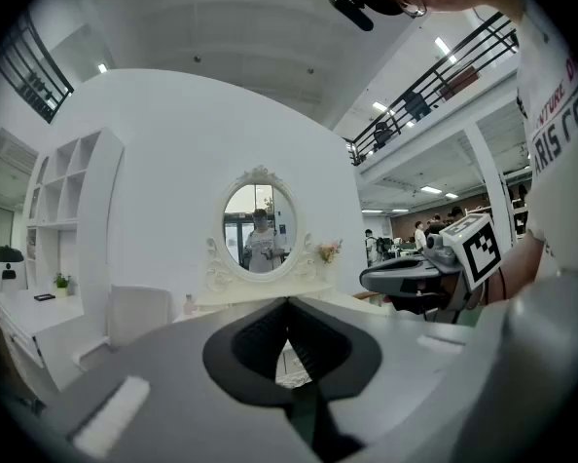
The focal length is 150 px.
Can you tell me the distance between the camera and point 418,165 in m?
2.461

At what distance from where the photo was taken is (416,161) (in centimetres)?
227.5

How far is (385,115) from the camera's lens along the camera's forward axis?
100.62 inches

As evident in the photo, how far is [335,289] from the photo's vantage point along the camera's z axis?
0.842 meters

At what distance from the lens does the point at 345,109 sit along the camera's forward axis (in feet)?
9.880

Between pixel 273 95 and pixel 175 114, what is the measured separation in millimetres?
3498

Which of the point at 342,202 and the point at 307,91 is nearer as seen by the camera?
the point at 342,202

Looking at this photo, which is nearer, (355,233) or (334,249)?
(334,249)

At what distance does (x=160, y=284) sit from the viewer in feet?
2.219

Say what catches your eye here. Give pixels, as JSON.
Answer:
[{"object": "oval mirror", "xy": [261, 225]}]

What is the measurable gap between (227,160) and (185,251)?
645 millimetres

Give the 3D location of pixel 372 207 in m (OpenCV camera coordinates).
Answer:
(2.963, -0.852, 4.781)

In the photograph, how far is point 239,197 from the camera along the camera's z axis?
87.6cm

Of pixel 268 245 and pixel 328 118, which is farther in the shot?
pixel 328 118

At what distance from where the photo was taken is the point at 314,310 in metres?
0.087

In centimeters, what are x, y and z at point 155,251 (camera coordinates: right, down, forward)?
(-79.4, 12.9, 69.2)

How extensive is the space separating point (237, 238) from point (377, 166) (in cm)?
362.1

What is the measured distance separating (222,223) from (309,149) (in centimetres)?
88.6
